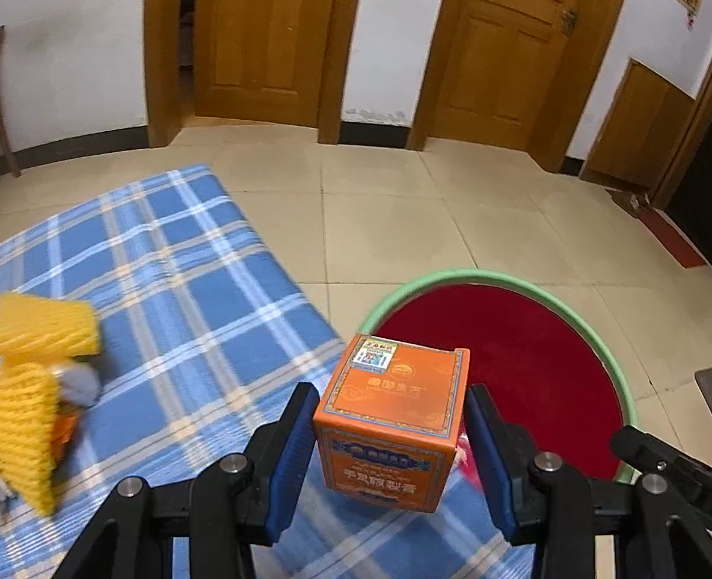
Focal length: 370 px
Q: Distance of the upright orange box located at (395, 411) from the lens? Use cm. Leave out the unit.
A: 10.5
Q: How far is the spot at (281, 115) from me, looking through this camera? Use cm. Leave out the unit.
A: 186.3
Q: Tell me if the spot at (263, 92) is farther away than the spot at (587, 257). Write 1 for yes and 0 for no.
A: 1
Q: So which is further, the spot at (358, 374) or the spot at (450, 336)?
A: spot at (450, 336)
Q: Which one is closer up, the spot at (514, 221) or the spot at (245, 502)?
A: spot at (245, 502)
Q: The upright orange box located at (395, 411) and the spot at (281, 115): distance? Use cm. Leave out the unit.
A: 206.5
